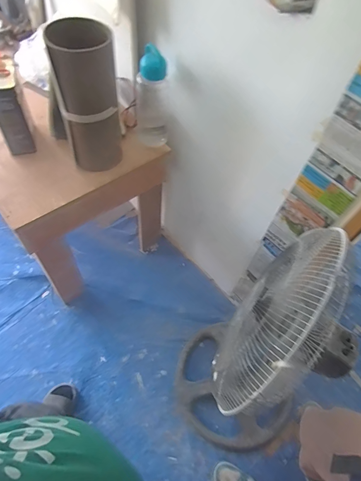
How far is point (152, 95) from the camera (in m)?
1.067
